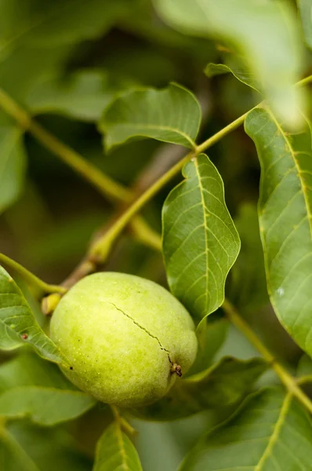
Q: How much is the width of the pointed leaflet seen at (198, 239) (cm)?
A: 2.5 centimeters
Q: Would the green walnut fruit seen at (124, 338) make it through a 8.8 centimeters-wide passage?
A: Yes
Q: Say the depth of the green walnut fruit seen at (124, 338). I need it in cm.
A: 27.8 centimeters
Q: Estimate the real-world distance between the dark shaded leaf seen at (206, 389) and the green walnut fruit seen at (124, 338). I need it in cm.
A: 5.2 centimeters
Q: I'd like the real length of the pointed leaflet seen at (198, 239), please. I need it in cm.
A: 5.6 centimeters
